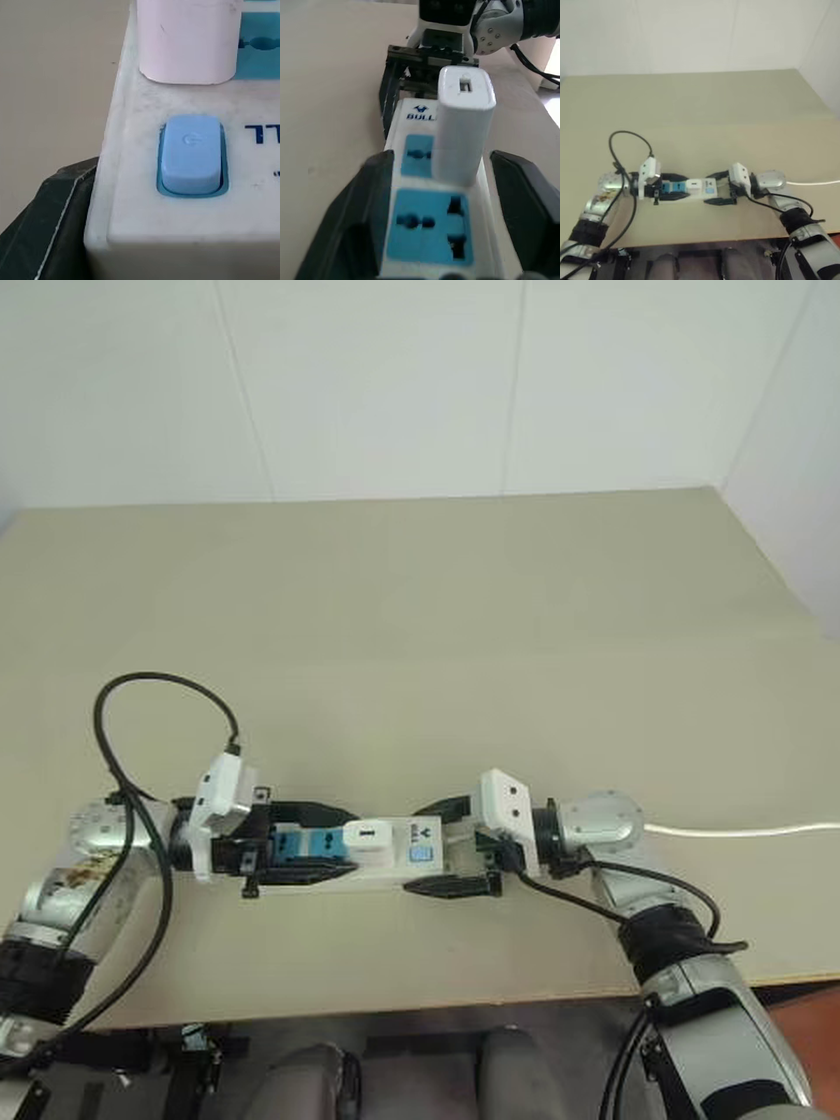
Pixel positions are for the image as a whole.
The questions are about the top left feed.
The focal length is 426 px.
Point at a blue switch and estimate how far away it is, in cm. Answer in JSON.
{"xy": [191, 156], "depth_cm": 7.4}
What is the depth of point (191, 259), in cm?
6.8
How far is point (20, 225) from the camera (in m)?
0.07
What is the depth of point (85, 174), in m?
0.08
